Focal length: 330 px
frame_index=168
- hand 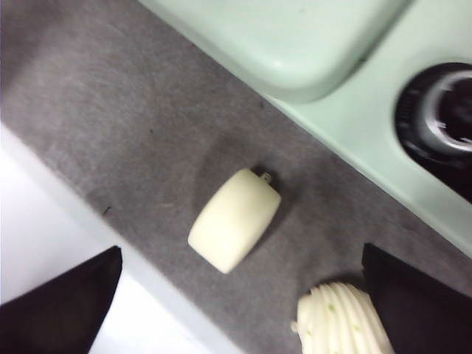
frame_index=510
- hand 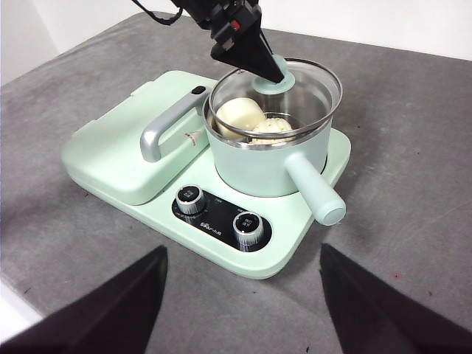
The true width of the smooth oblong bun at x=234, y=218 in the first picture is 37 millimetres.
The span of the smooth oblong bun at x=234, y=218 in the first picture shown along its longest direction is 71 millimetres.
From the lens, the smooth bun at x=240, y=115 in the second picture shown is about 415 millimetres away.
